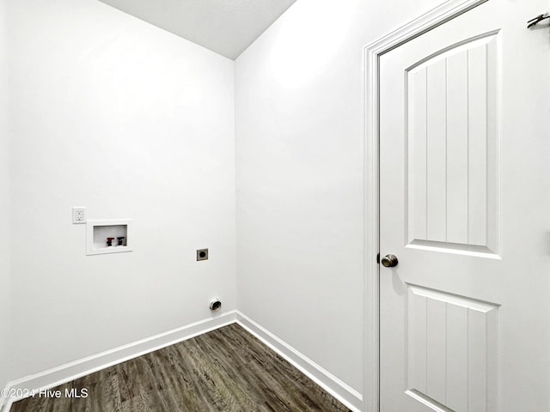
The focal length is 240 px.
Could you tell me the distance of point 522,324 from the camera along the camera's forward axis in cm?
89

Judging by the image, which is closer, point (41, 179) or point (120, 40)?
point (41, 179)

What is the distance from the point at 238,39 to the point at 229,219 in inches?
65.4

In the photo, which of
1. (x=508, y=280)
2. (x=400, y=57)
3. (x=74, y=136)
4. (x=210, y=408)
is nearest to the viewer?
(x=508, y=280)

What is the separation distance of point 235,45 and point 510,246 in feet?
8.13

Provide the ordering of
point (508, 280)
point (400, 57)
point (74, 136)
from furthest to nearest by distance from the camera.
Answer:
1. point (74, 136)
2. point (400, 57)
3. point (508, 280)

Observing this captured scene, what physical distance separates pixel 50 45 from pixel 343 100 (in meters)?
1.97

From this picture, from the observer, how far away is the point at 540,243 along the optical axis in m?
0.85

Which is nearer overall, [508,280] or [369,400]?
[508,280]

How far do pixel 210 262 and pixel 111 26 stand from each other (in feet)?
6.79

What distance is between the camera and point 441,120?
42.3 inches

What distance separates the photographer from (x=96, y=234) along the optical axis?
5.98 ft

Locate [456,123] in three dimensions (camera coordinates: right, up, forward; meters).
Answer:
(0.77, 0.35, 1.03)

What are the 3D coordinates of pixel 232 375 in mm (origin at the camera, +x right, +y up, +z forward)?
(-297, -1185, 1693)

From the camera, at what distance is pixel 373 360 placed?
4.31 feet

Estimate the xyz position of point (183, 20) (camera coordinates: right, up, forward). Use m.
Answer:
(-0.74, 1.50, 1.96)

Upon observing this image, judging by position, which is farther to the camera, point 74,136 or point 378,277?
point 74,136

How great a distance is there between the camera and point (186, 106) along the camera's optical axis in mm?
2186

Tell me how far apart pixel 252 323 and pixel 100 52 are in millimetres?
2516

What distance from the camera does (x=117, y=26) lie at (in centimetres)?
186

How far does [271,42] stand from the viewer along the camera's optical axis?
2006 mm

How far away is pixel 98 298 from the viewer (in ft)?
5.88

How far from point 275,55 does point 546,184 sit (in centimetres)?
186
